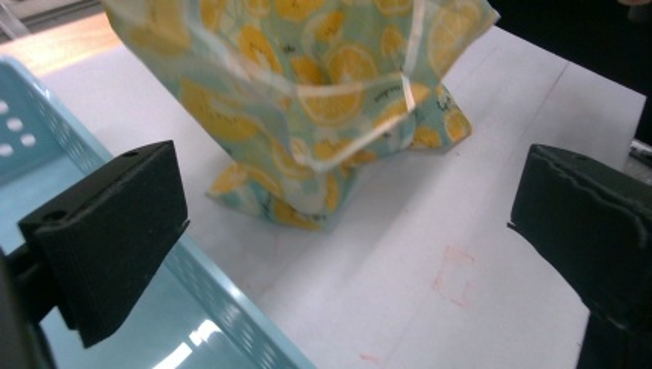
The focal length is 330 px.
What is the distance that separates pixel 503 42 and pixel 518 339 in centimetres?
42.3

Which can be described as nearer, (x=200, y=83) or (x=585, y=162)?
(x=585, y=162)

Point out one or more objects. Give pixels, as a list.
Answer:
- bag [308, 116]

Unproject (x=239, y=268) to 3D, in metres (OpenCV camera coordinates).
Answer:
(-0.062, 0.060, 0.240)

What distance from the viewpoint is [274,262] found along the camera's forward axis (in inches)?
9.69

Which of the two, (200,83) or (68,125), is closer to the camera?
(200,83)

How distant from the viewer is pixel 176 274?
0.219m

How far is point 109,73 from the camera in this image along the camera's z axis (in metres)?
0.329

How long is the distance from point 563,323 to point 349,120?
22.6cm

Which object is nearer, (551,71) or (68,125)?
(68,125)

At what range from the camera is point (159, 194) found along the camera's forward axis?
76 mm

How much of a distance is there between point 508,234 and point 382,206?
115 millimetres

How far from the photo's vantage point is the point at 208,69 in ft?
0.524

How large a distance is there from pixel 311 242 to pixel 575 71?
1.537 ft

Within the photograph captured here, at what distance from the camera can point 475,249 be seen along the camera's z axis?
0.279 meters

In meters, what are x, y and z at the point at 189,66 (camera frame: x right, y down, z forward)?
(-0.065, -0.056, 0.158)

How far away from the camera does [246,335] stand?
0.171 m

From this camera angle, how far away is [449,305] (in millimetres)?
249
